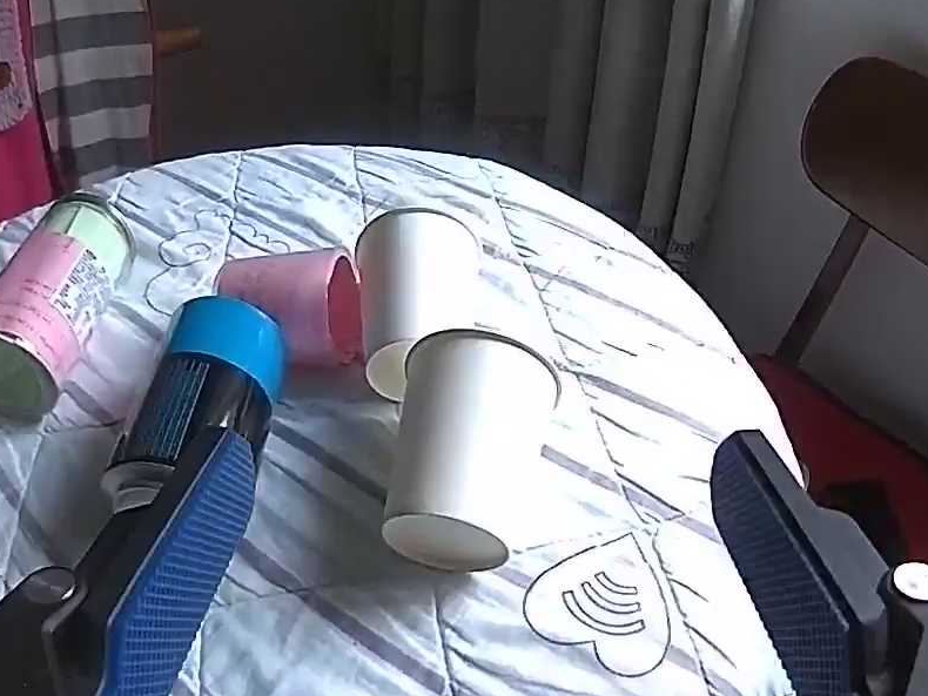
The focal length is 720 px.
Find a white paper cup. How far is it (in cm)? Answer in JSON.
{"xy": [482, 393], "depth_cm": 28.4}
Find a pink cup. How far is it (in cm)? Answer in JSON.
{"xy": [313, 292], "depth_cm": 34.8}
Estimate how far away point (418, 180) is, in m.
0.543
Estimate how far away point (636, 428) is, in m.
0.348
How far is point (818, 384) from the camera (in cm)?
77.1
